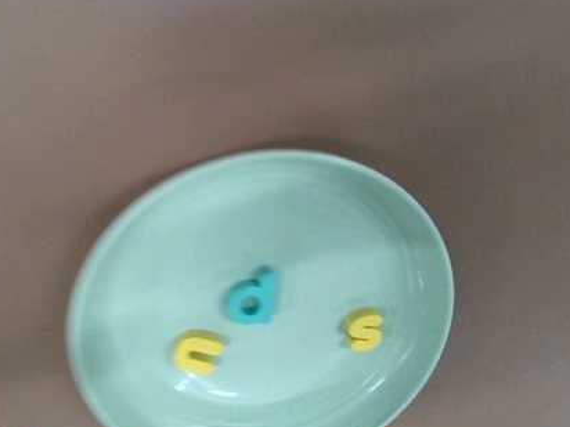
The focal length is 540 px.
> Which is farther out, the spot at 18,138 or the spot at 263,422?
the spot at 263,422
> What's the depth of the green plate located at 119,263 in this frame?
25.4 cm
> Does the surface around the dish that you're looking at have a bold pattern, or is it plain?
It looks plain, with no bold pattern on it.
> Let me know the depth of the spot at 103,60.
23.2 cm
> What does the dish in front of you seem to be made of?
It seems to be made of smooth, glossy plastic or glazed ceramic.
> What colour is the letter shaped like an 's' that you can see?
Yellow
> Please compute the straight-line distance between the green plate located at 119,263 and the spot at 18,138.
7.4 cm
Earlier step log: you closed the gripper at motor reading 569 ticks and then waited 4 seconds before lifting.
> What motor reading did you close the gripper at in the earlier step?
You closed the gripper at a motor reading of 569 ticks.
